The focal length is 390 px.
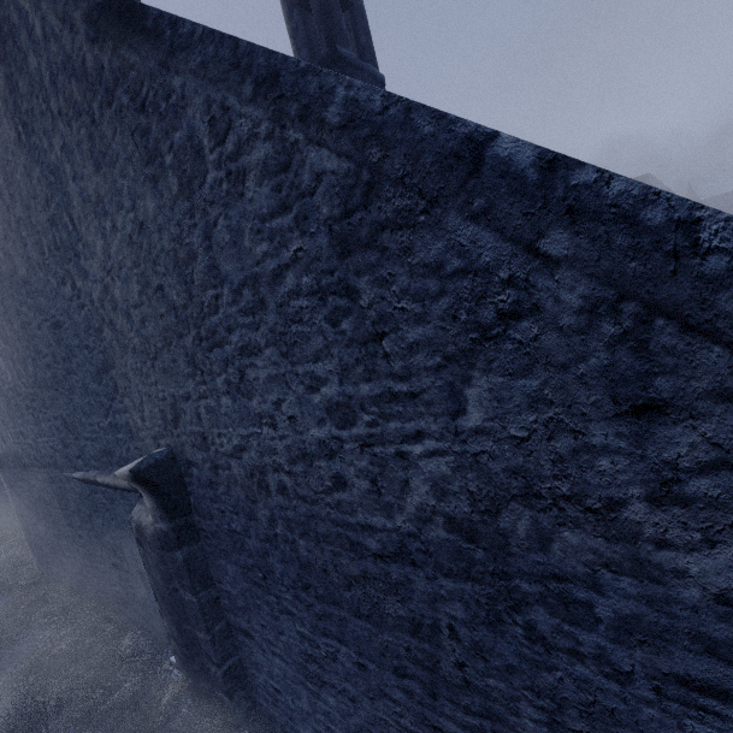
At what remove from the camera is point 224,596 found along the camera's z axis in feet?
13.4

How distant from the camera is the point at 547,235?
4.44 ft

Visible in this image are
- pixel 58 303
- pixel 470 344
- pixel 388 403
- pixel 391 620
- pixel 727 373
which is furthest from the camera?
pixel 58 303

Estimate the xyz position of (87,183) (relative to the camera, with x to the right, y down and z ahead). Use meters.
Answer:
(-2.72, -1.78, 3.70)

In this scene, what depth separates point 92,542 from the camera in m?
6.46

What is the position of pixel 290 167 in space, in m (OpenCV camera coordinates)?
(-0.40, -1.05, 2.02)

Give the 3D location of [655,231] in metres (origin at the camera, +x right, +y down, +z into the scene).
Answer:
(0.90, -0.42, 1.21)

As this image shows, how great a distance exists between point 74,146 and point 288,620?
15.9 feet

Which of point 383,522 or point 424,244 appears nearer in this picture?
point 424,244

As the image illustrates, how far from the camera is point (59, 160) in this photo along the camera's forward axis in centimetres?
400

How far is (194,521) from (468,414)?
11.8 ft

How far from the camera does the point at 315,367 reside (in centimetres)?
227

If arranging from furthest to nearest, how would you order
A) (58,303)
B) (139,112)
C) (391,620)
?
(58,303) > (139,112) > (391,620)

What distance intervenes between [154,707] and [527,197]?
6.39m

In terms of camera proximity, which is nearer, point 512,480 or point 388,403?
point 512,480

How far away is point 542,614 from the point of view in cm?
175

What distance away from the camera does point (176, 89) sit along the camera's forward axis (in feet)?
8.09

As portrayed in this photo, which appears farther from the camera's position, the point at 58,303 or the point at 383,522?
the point at 58,303

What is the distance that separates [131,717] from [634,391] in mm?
6332

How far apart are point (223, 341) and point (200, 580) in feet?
9.26

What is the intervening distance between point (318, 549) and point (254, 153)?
259 cm

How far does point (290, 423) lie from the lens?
256 centimetres

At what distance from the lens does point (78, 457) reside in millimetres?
5911
